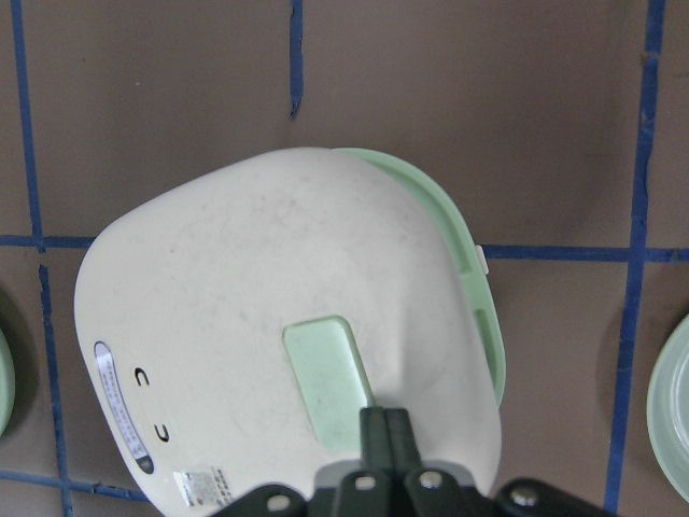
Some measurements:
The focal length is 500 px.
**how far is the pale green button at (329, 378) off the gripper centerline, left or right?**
19mm left

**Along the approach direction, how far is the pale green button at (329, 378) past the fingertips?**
27mm

